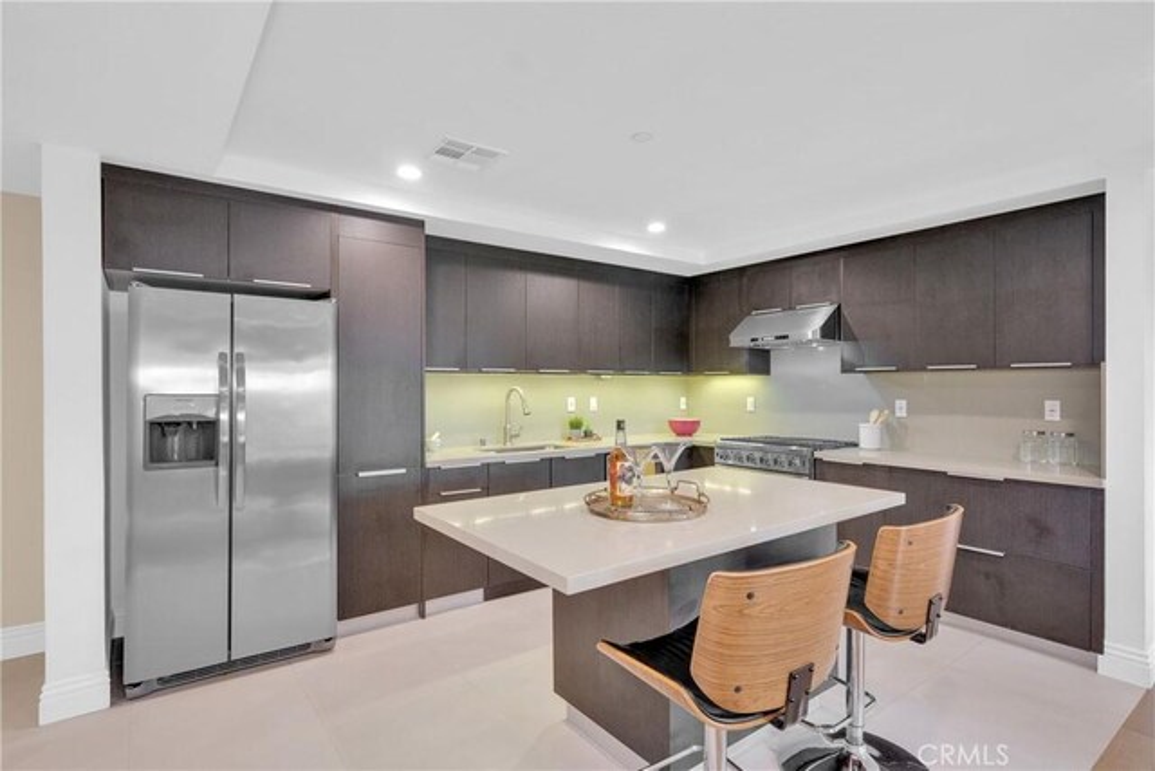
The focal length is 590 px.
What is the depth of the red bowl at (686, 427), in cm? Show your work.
Edges: (668, 425), (701, 425)
Actual size ≈ 29.5 cm
Size in the image = 701 - 668 = 33 px
Depth = focal length × actual size / size in the image = 590 × 29.5 / 33 = 527.4 cm
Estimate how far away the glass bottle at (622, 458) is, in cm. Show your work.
Edges: (621, 419), (620, 508)
Actual size ≈ 31.4 cm
Size in the image = √((621 - 620)² + (508 - 419)²) = 89 px
Depth = focal length × actual size / size in the image = 590 × 31.4 / 89 = 208.2 cm
